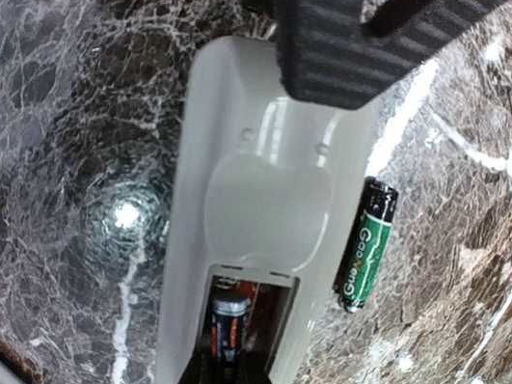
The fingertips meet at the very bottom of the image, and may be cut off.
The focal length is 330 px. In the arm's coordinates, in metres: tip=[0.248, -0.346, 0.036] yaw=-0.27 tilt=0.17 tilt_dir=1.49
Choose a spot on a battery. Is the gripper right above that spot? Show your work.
Battery: pixel (227, 328)
Where the gripper would land: (224, 366)
Offset right in the picture ≈ 0.002 m
Offset up in the picture ≈ 0.017 m
Picture right, in the arm's axes = (cos(yaw), sin(yaw)) = (cos(-0.27), sin(-0.27)) = (0.964, -0.267)
Picture up, in the arm's axes = (-sin(yaw), cos(yaw)) = (0.267, 0.964)
Move = offset right · picture right + offset up · picture up = 0.002 · (0.964, -0.267) + 0.017 · (0.267, 0.964) = (0.006, 0.016) m
Goal = tip + move = (0.248, -0.346) + (0.006, 0.016) = (0.254, -0.330) m
Length of the move = √(0.006² + 0.016²) = 0.017 m
Lined up (within 0.02 m)? 0.017 < 0.02, so yes
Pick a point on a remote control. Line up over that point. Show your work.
Remote control: pixel (263, 208)
Where the gripper would land: (224, 366)
Offset right in the picture ≈ 0.011 m
Offset up in the picture ≈ 0.052 m
Picture right, in the arm's axes = (cos(yaw), sin(yaw)) = (cos(-0.27), sin(-0.27)) = (0.964, -0.267)
Picture up, in the arm's axes = (-sin(yaw), cos(yaw)) = (0.267, 0.964)
Move = offset right · picture right + offset up · picture up = 0.011 · (0.964, -0.267) + 0.052 · (0.267, 0.964) = (0.024, 0.047) m
Goal = tip + move = (0.248, -0.346) + (0.024, 0.047) = (0.272, -0.299) m
Length of the move = √(0.024² + 0.047²) = 0.053 m
Lined up already (within 0.02 m)? 0.053 ≥ 0.02, so no
